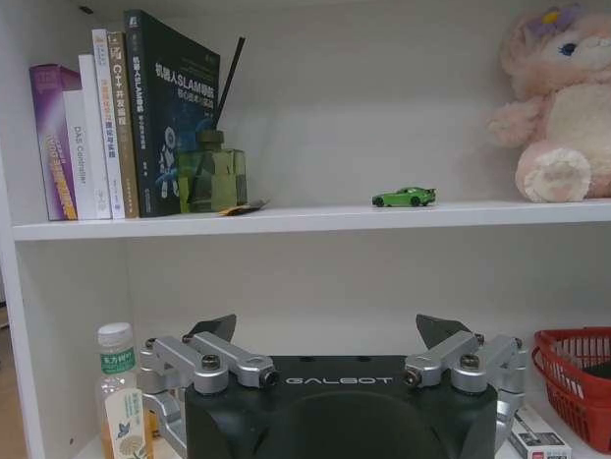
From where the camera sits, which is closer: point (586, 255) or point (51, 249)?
point (51, 249)

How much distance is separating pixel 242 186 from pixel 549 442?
54.9 centimetres

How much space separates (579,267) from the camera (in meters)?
0.638

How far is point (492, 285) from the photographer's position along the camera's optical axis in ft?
2.145

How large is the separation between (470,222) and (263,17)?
473 mm

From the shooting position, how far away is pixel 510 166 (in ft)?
2.063

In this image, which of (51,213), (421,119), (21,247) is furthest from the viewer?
(421,119)

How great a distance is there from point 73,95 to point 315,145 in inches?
14.00

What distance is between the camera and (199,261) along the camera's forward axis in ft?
2.282

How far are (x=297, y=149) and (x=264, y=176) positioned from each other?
0.236 feet

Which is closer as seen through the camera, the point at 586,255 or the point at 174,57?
the point at 174,57

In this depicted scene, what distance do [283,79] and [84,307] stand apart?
0.481 m

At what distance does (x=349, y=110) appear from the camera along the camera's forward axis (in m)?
0.642

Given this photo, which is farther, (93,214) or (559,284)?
(559,284)

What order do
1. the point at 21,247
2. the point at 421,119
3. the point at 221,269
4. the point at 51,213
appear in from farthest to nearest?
the point at 221,269, the point at 421,119, the point at 51,213, the point at 21,247

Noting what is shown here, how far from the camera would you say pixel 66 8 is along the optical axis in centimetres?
57.4

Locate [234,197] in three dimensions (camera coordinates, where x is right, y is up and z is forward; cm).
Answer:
(-10.1, 4.6, 54.8)

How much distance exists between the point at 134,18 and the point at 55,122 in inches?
6.70

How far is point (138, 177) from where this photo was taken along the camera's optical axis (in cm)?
49.8

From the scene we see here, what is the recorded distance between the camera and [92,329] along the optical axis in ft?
1.988

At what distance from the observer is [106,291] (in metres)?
0.644

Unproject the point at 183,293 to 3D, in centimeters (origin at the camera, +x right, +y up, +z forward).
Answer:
(-22.4, -11.7, 70.6)

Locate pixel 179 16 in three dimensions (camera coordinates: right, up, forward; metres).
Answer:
(-0.209, 0.353, 0.639)
